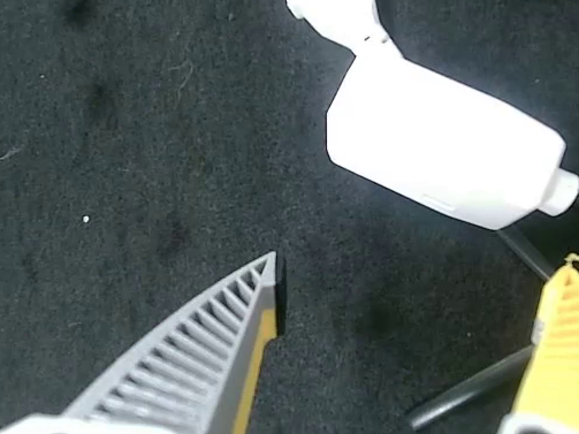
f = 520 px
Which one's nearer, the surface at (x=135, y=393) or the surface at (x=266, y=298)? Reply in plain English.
The surface at (x=135, y=393) is in front.
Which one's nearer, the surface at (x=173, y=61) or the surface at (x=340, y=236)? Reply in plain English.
The surface at (x=340, y=236) is in front.
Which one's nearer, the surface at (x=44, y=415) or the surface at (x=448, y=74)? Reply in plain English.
The surface at (x=448, y=74) is in front.
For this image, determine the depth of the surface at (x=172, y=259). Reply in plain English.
That's 169mm.
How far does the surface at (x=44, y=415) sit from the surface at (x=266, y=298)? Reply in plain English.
It's about 114mm.
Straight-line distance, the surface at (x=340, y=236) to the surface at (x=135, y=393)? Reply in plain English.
About 78mm.
